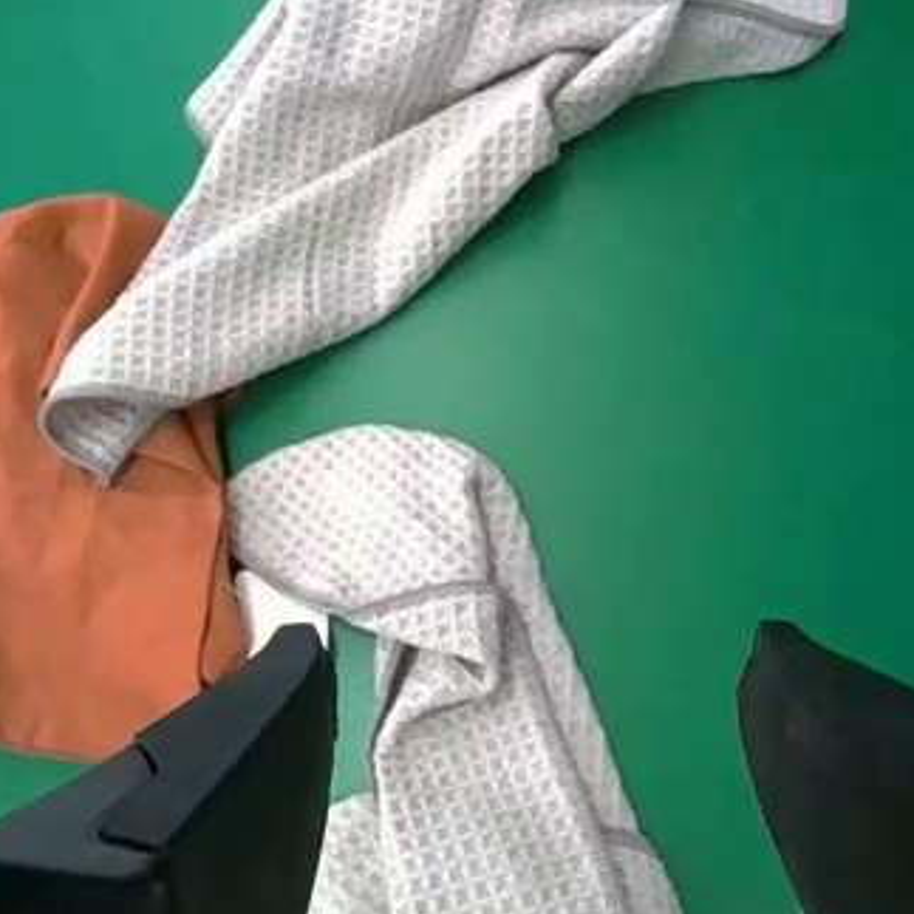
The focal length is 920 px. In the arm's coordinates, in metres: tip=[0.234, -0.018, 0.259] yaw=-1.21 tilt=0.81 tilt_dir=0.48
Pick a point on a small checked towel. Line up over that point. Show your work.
Small checked towel: pixel (493, 904)
Spot straight below the gripper: (560, 855)
Error right in the image ≈ -0.022 m
Error up in the image ≈ -0.015 m
Image right, in the arm's axes = (cos(yaw), sin(yaw)) = (cos(-1.21), sin(-1.21)) = (0.353, -0.936)
Image up, in the arm's axes = (-sin(yaw), cos(yaw)) = (0.936, 0.353)
Move = error right · image right + error up · image up = -0.022 · (0.353, -0.936) + (-0.015) · (0.936, 0.353) = (-0.022, 0.015) m
Target = tip + move = (0.234, -0.018) + (-0.022, 0.015) = (0.212, -0.003) m
Distance to move = √((-0.022)² + 0.015²) = 0.027 m
Lined up to begin with (within 0.02 m)? 0.027 ≥ 0.02, so no
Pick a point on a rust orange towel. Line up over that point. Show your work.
Rust orange towel: pixel (9, 606)
Spot straight below the gripper: (560, 855)
Error right in the image ≈ -0.223 m
Error up in the image ≈ 0.099 m
Image right, in the arm's axes = (cos(yaw), sin(yaw)) = (cos(-1.21), sin(-1.21)) = (0.353, -0.936)
Image up, in the arm's axes = (-sin(yaw), cos(yaw)) = (0.936, 0.353)
Move = error right · image right + error up · image up = -0.223 · (0.353, -0.936) + 0.099 · (0.936, 0.353) = (0.014, 0.244) m
Target = tip + move = (0.234, -0.018) + (0.014, 0.244) = (0.248, 0.226) m
Distance to move = √(0.014² + 0.244²) = 0.244 m
Lined up to begin with (within 0.02 m)? 0.244 ≥ 0.02, so no
